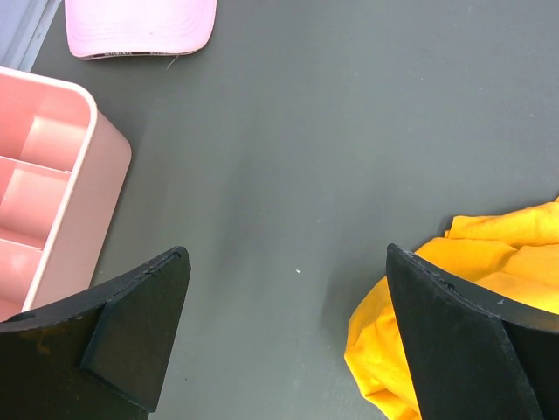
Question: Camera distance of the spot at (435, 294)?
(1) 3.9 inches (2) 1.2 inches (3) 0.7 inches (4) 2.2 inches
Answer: (1)

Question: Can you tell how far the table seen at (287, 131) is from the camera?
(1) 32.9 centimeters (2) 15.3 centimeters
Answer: (1)

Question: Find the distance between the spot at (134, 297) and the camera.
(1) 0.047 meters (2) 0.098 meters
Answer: (2)

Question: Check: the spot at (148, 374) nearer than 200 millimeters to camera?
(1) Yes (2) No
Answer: (1)

